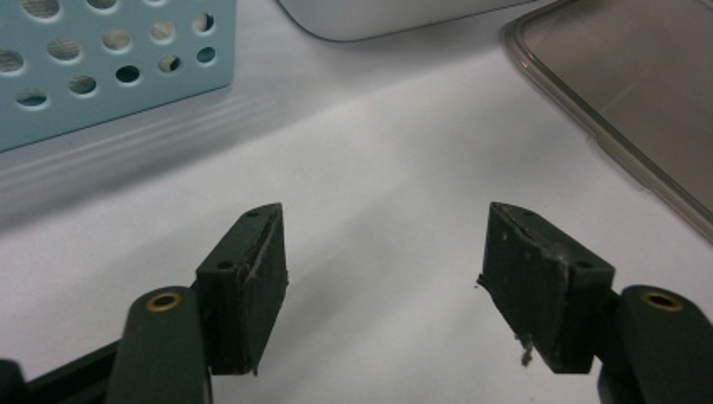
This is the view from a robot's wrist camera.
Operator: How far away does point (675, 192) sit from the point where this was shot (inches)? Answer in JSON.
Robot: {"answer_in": 8.3}
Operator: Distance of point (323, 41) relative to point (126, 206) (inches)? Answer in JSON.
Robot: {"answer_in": 5.4}
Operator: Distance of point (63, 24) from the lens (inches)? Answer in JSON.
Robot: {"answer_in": 4.2}
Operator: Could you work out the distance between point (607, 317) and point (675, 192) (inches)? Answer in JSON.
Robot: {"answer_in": 8.0}
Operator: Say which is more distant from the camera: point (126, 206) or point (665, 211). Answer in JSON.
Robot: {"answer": "point (665, 211)"}
